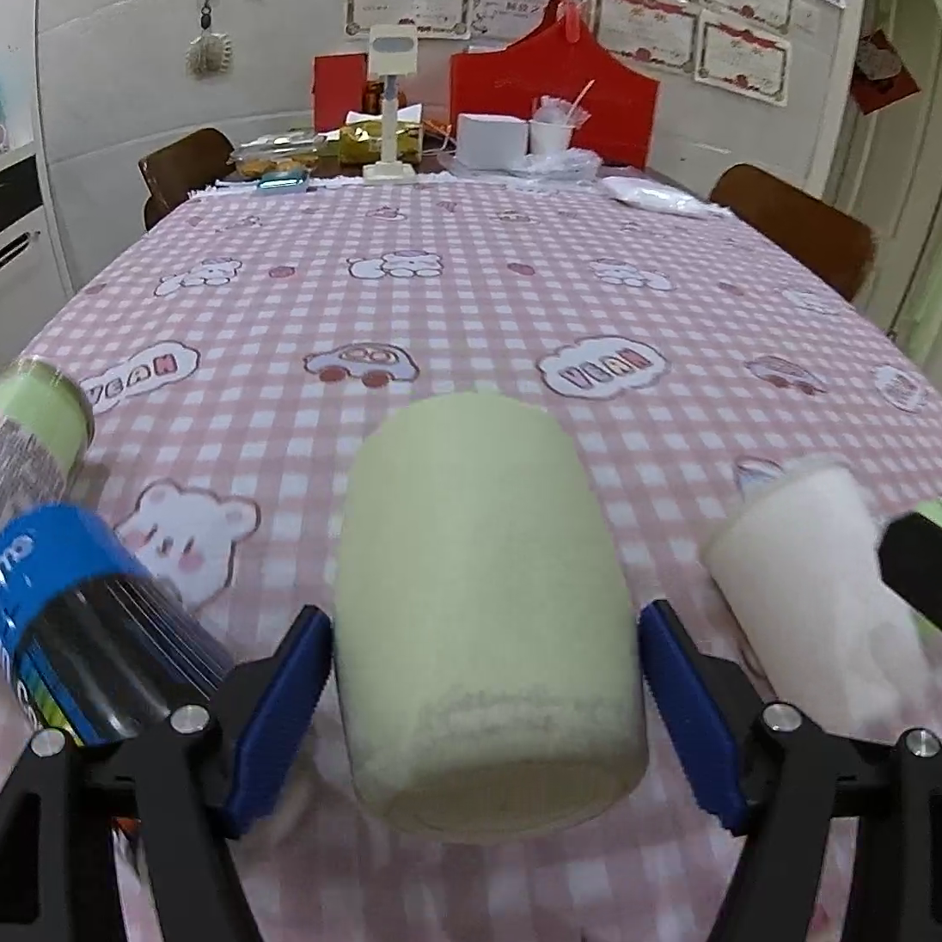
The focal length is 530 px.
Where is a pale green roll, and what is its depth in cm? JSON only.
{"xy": [485, 614], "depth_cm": 9.3}
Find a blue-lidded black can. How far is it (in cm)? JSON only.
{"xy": [98, 653], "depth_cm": 9.4}
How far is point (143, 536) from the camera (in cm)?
19.8
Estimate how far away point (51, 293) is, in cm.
101.3
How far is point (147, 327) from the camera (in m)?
0.33
